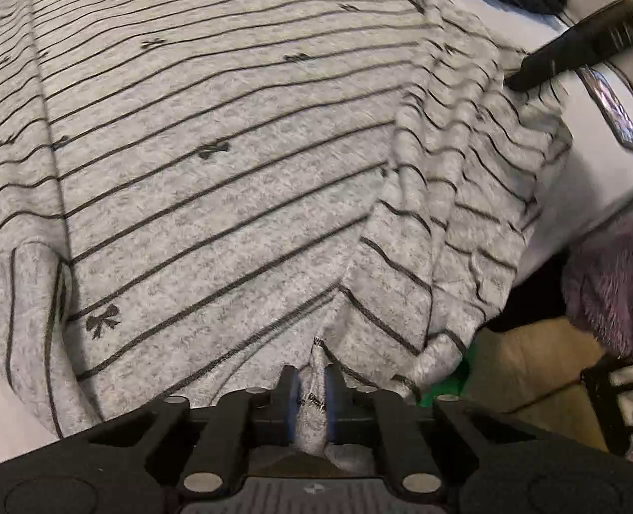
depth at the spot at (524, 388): 78.3 centimeters.
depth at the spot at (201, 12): 25.9 centimeters.
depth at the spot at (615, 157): 33.0 centimeters.
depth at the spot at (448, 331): 17.8 centimeters.
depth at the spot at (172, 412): 8.3 centimeters.
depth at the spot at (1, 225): 13.7 centimeters.
